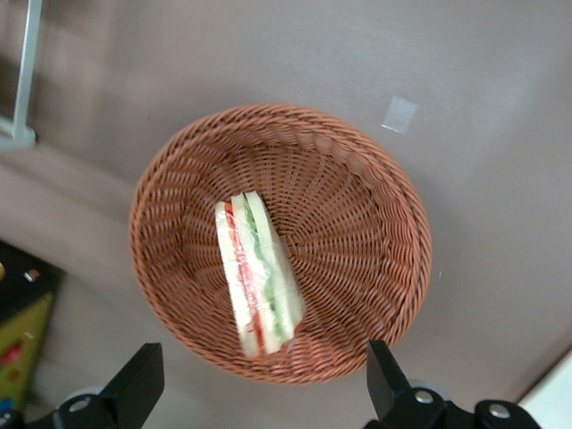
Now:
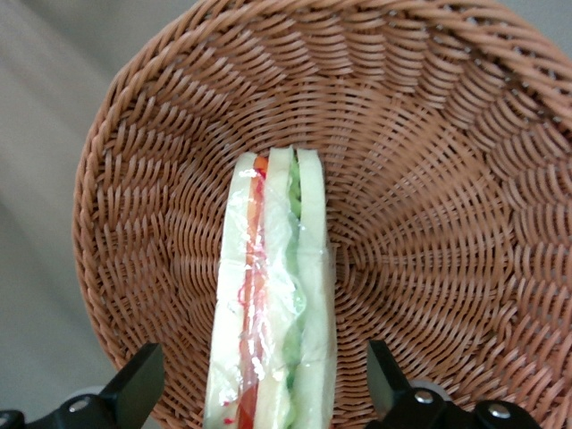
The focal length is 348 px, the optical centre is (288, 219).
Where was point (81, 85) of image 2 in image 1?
[106, 187]
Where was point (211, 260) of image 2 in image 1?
[218, 266]
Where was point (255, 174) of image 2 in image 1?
[227, 214]
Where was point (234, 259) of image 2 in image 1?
[230, 261]
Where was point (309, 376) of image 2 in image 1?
[280, 302]
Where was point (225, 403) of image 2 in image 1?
[246, 325]
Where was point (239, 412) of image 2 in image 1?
[254, 325]
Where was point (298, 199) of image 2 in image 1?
[253, 220]
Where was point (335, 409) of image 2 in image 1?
[317, 328]
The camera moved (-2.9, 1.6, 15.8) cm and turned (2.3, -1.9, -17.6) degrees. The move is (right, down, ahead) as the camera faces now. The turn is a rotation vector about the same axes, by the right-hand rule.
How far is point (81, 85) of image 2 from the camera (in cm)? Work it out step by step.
Same point in image 1: (106, 187)
Lens distortion: small
With the camera's turn undone = (106, 187) rotated by (-2.3, 1.9, 17.6) degrees = (137, 151)
Parallax in y = 151 - 85 = 66 px
Pixels from centre = 151 - 219 = -68 px
Depth = (focal length * move down - pixels from centre * move ahead) / parallax = (348 * 1.6 - (-68) * 15.8) / 66 = (556.8 - (-1074.4)) / 66 = 1631.2 / 66 = 24.7 cm
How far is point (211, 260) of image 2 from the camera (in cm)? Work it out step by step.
Same point in image 1: (218, 266)
Lens distortion: small
With the camera's turn undone = (218, 266) rotated by (-2.3, 1.9, 17.6) degrees = (216, 258)
Parallax in x = 216 - 211 = 5 px, too small to triangulate
Estimated depth ≈ 23.3 cm
